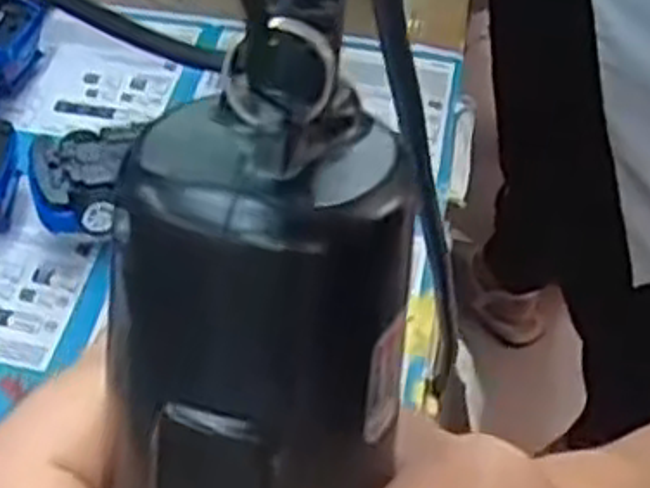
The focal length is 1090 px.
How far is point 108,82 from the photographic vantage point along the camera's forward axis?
0.590m

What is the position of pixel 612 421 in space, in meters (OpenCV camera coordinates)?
(0.262, 0.160, 1.025)

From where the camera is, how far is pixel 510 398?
151.5cm

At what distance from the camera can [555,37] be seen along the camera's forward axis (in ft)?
4.205

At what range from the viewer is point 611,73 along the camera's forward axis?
2.441ft

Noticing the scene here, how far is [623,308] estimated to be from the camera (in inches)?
37.47

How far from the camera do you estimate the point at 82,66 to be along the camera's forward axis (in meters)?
0.600

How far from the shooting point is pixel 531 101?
4.813 feet

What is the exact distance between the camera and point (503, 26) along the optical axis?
1.269 meters

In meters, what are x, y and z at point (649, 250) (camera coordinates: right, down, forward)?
(0.259, 0.004, 0.891)

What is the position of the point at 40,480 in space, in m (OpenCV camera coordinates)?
(-0.038, 0.031, 0.146)

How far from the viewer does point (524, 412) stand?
4.995ft

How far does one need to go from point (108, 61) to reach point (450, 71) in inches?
7.56
